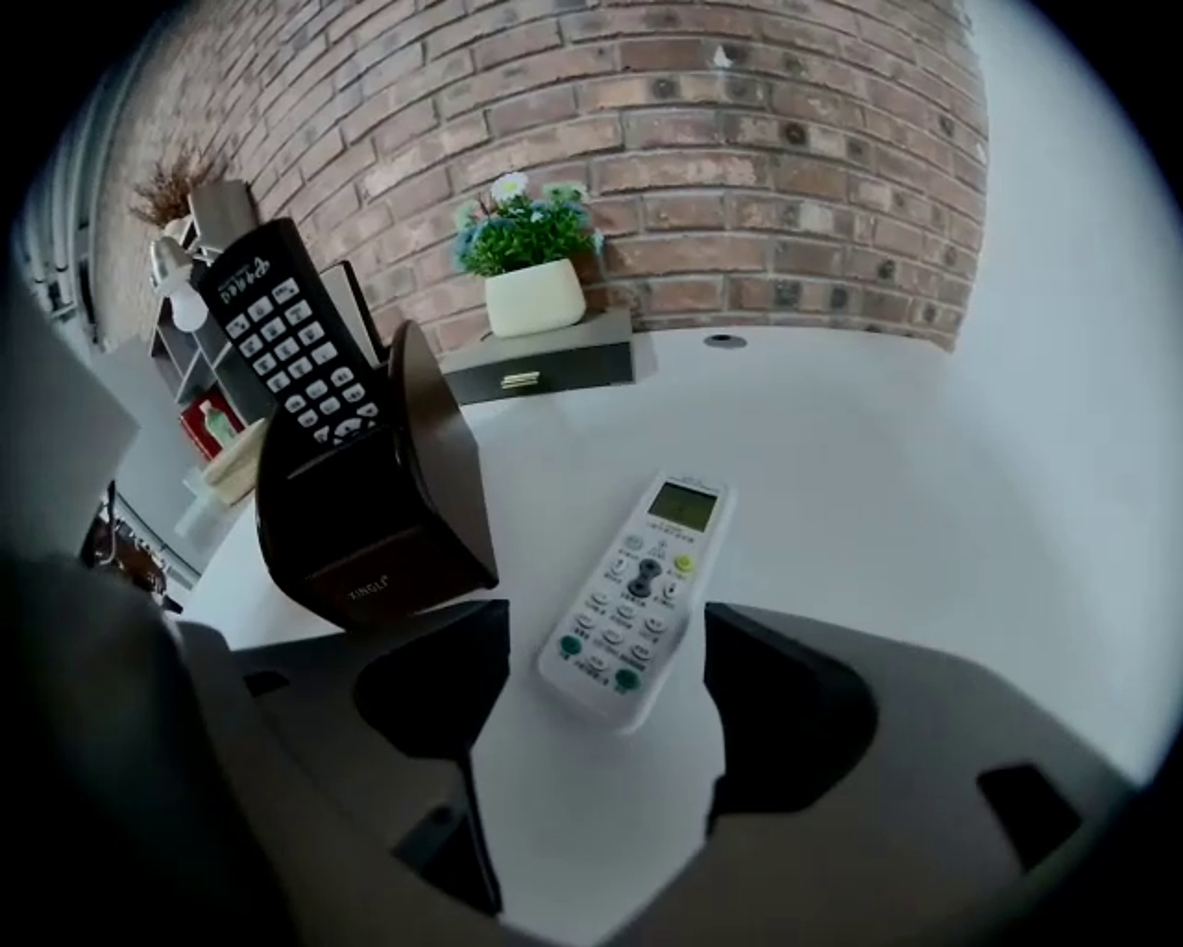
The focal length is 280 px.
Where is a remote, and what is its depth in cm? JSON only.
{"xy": [605, 655], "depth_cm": 9.7}
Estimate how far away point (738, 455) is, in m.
0.188
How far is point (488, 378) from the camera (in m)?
0.290
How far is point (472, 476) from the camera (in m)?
0.186
